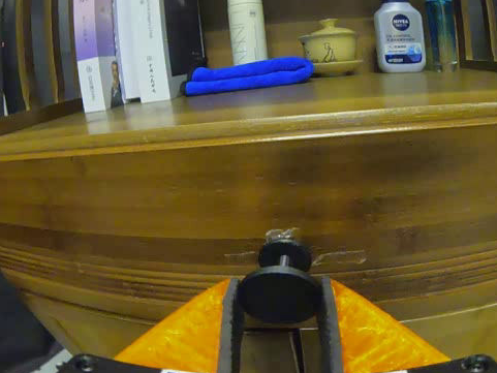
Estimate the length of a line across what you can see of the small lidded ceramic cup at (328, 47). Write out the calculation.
Physical span ~ 6.7 cm
Edges: (302, 49), (357, 45)
Span in pixels = sqrt((357 - 302)**2 + (49 - 45)**2) = 55 px
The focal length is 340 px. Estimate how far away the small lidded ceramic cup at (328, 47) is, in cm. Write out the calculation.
Distance = focal length * physical span / span in pixels = 340 * 6.7 / 55 = 41.4 cm
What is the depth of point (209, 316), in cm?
10.4
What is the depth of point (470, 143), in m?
0.144
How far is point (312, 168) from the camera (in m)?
0.152
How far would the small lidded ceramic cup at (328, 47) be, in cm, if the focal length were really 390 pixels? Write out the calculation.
Distance = focal length * physical span / span in pixels = 390 * 6.7 / 55 = 47.5 cm
